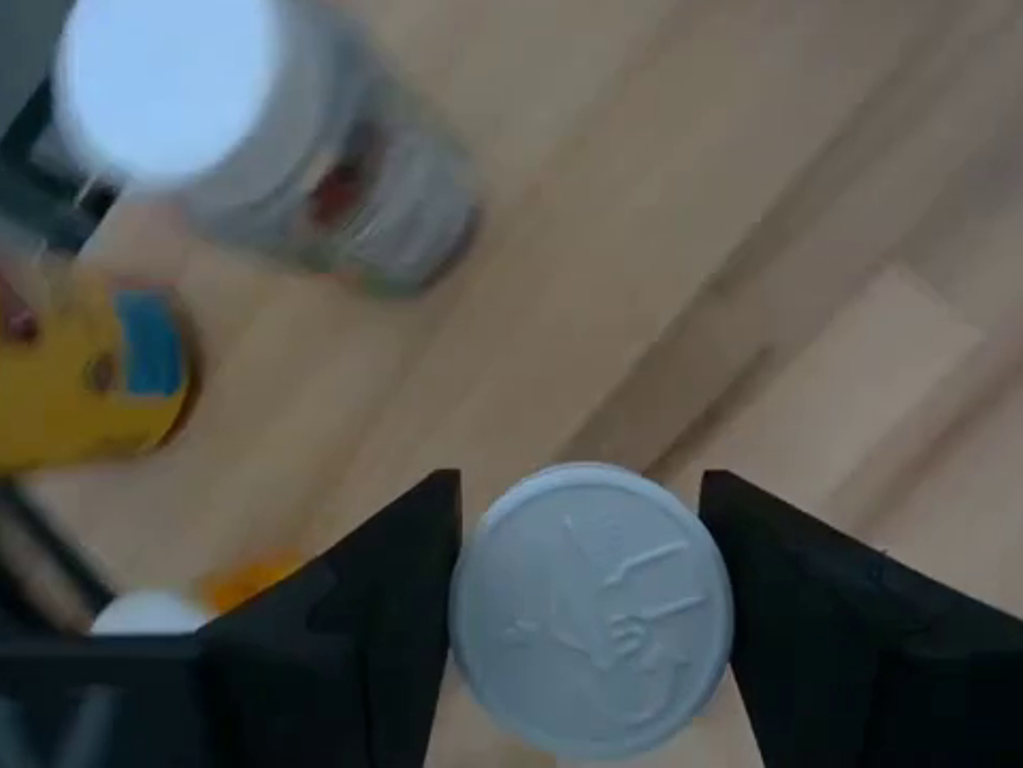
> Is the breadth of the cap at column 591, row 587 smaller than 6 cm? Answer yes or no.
yes
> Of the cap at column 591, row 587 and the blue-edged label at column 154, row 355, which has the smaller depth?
the cap
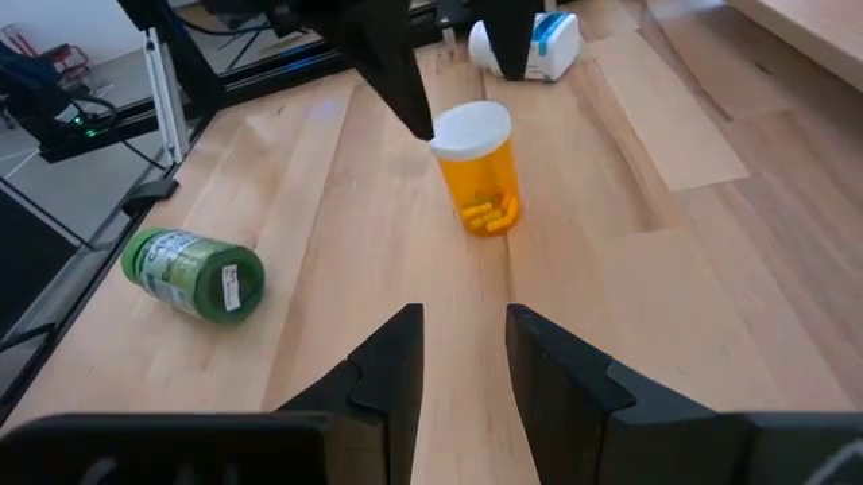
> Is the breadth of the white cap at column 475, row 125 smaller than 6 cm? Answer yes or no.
yes
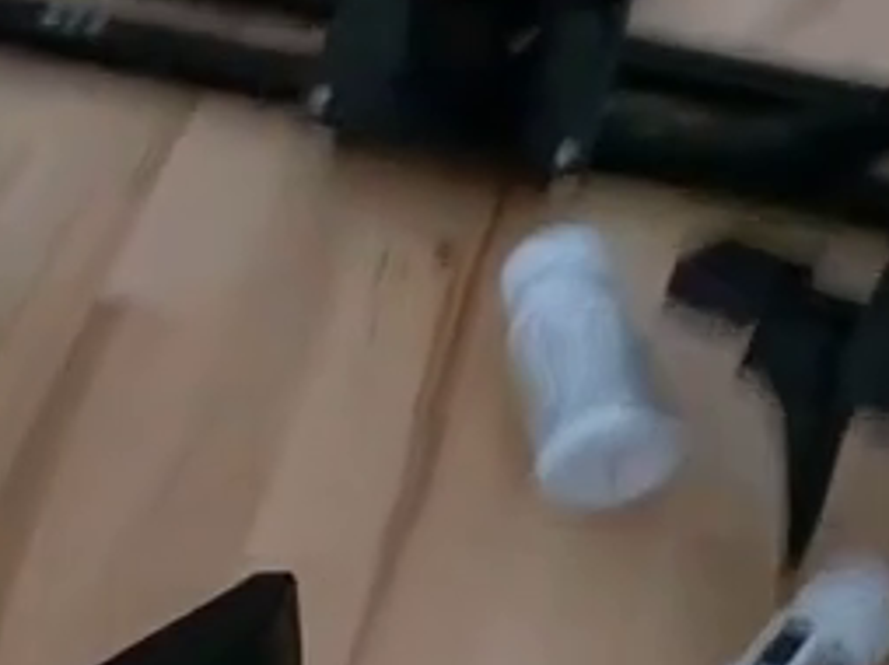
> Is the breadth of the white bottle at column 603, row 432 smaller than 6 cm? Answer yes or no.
yes
